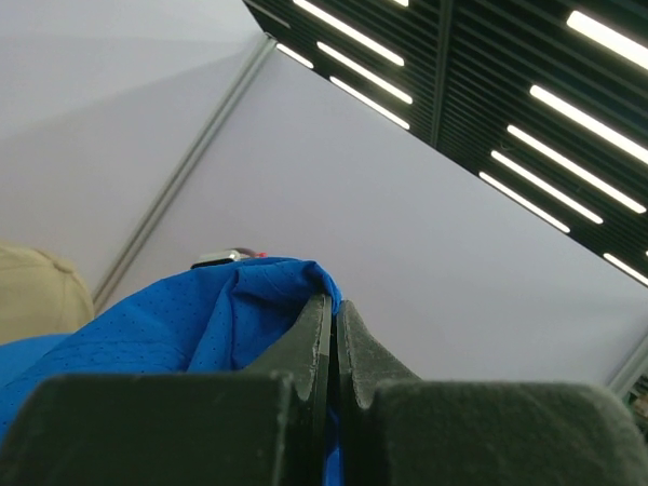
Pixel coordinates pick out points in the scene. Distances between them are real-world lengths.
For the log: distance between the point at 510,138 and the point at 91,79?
151.2 in
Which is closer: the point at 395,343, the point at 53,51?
the point at 53,51
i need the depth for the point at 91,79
27.2 in
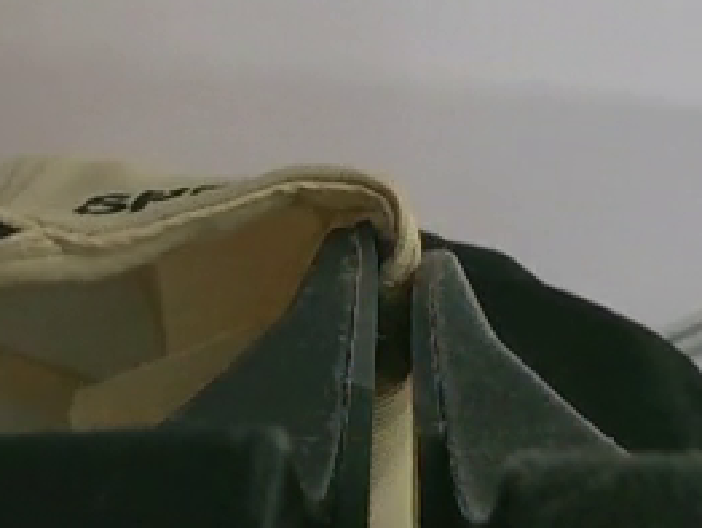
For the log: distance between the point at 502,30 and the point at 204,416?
24.8 in
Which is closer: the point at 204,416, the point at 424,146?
the point at 204,416
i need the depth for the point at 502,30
26.9 in
